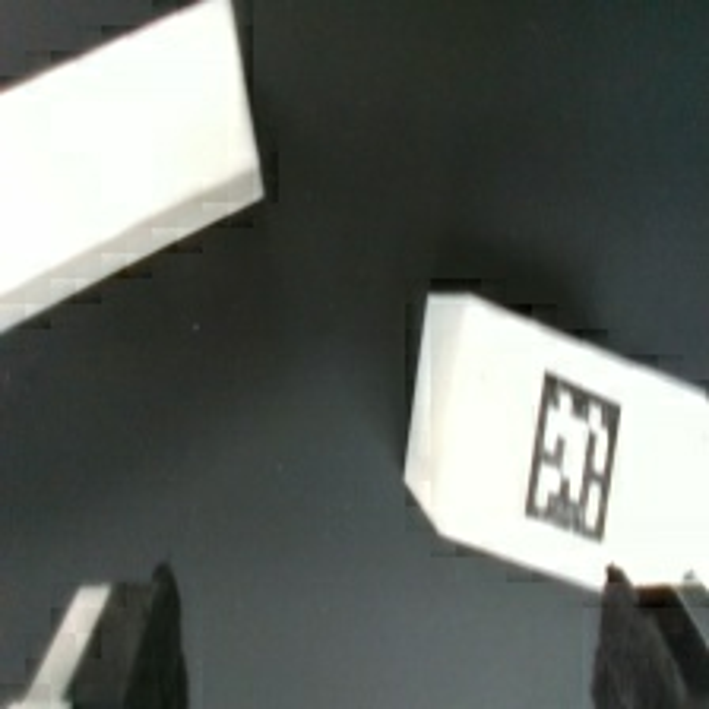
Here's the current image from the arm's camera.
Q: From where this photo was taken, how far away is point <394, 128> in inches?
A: about 5.4 in
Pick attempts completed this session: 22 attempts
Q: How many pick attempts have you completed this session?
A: I have completed 22 attempts this session.
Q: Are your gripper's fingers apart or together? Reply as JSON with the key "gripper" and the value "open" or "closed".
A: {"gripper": "open"}
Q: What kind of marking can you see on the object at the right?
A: It has a black-and-white, pixelated code-like marker on it.
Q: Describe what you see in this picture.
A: Two white, box-shaped blocks rest on a dark surface, one of them bearing a black-and-white code, with gripper fingers visible at the bottom corners.
